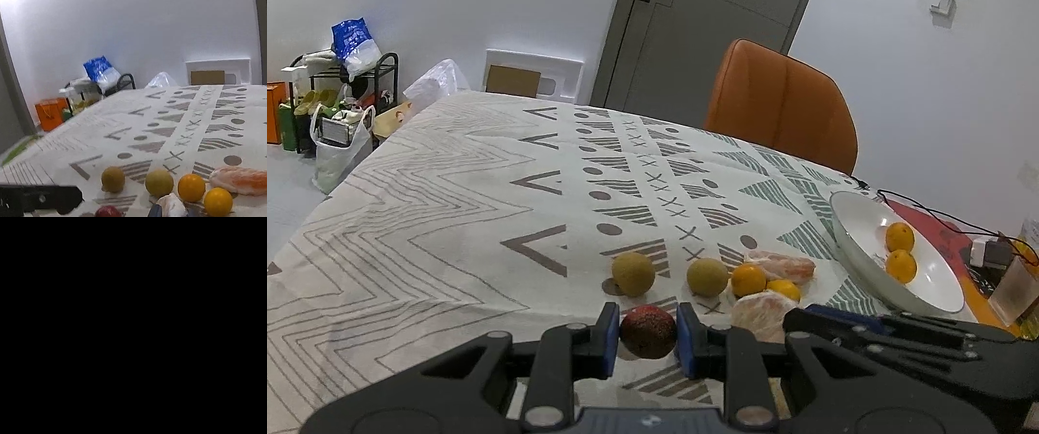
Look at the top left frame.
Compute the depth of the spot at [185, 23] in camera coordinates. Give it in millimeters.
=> ~1629 millimeters
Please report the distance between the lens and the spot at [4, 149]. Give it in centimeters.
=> ~248.4 centimeters
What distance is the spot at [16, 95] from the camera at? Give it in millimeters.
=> ~2556 millimeters
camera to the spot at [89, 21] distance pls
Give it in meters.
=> ~2.001 meters
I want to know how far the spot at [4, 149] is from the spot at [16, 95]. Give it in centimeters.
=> ~60.8 centimeters
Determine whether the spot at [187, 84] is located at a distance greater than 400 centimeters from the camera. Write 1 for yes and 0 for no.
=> 0
